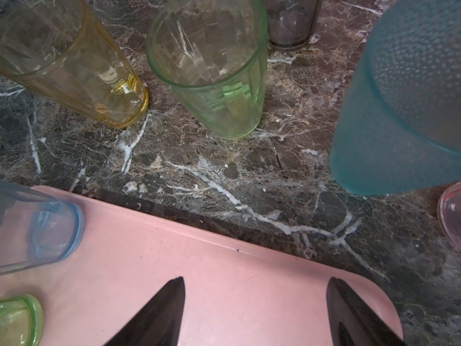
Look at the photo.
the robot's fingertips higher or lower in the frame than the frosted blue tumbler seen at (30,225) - lower
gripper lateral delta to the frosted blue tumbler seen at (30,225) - 18 cm to the left
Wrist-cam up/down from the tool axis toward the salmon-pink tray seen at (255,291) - down
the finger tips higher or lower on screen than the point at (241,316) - higher
